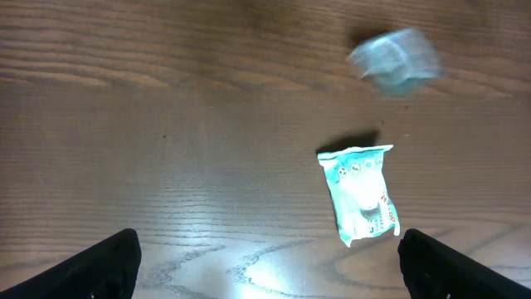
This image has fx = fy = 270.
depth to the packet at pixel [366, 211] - 319 mm
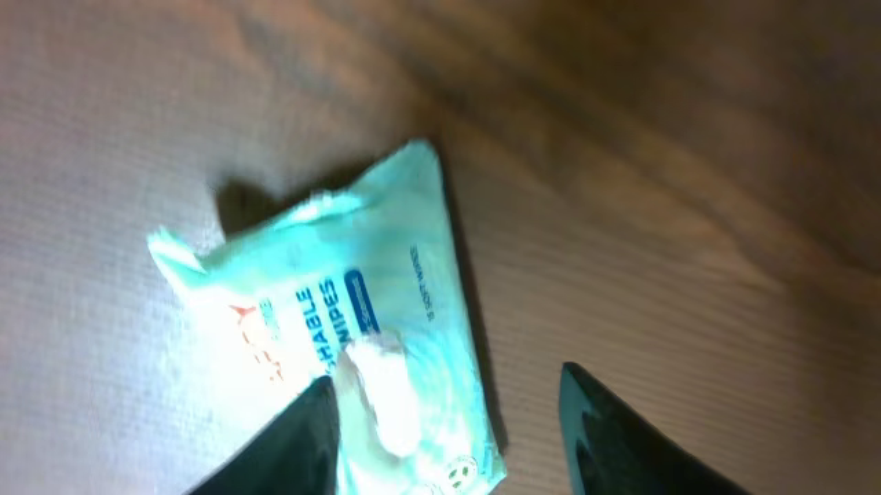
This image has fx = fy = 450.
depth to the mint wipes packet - 112 mm
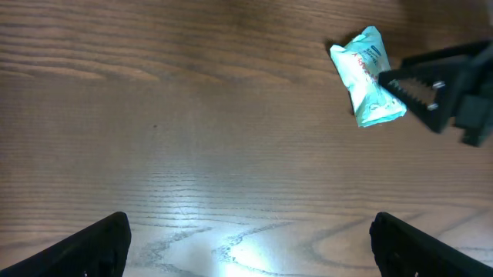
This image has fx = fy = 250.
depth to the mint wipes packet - 301 mm
